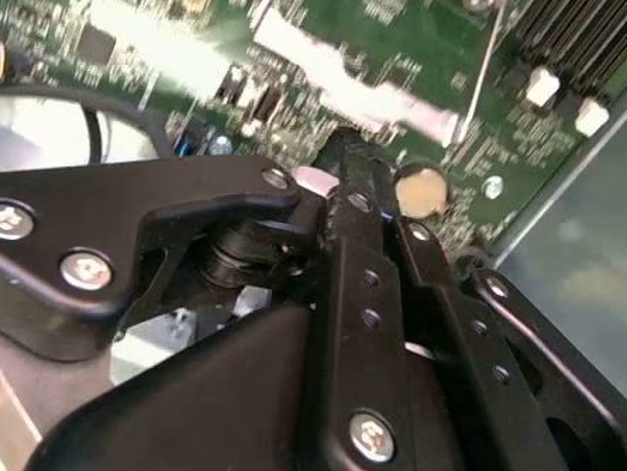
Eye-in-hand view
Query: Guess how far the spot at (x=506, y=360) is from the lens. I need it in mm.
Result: about 91 mm
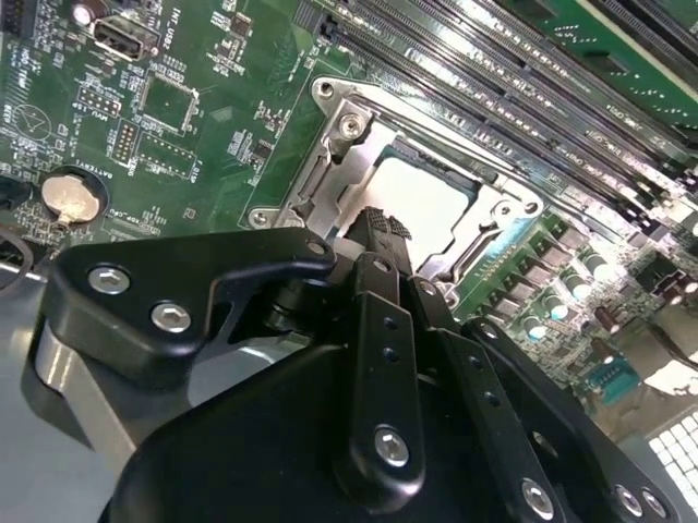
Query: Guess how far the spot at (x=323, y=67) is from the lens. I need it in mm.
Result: about 143 mm
